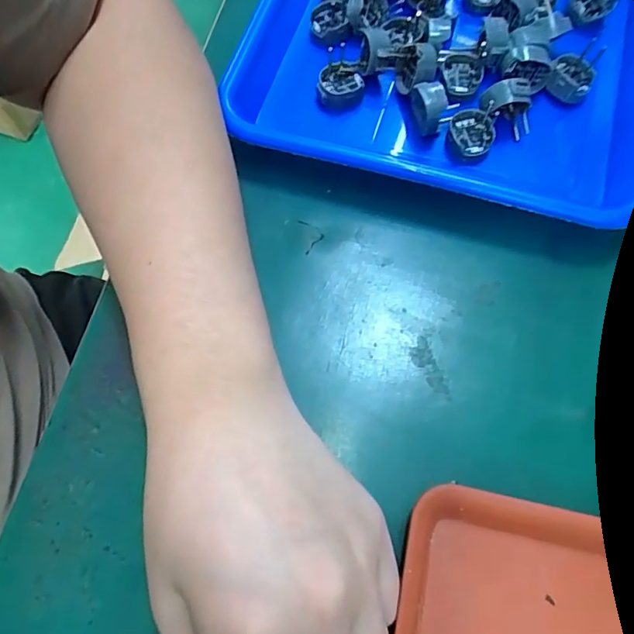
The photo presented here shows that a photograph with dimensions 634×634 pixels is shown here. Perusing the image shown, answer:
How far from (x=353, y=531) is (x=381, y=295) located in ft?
0.43

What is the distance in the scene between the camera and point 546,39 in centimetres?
32.3

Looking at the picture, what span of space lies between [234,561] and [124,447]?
112 millimetres

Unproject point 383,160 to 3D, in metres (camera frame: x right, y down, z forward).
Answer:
(0.036, -0.086, 0.284)

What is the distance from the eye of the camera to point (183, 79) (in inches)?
10.59

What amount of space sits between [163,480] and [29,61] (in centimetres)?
20.5

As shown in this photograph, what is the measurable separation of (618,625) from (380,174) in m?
0.24

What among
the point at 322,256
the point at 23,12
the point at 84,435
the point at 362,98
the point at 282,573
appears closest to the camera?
the point at 282,573

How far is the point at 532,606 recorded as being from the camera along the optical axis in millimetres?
223

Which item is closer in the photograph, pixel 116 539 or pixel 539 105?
pixel 116 539

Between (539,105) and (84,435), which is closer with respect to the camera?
(84,435)

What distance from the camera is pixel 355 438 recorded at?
25.3cm

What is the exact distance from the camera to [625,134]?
0.33 m

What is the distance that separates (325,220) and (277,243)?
0.03m

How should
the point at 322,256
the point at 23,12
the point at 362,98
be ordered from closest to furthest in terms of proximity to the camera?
1. the point at 23,12
2. the point at 322,256
3. the point at 362,98

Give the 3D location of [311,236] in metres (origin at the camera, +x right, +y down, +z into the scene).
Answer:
(-0.003, -0.046, 0.297)

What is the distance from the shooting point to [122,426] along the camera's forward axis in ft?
0.83

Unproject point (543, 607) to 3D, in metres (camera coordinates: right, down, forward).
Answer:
(0.098, 0.125, 0.223)

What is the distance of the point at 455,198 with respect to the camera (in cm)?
28.9

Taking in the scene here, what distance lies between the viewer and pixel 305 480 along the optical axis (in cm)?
19.3

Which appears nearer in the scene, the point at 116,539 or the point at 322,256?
the point at 116,539

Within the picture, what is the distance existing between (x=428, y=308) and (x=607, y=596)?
0.15 m

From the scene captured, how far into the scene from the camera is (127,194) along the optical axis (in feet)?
0.82
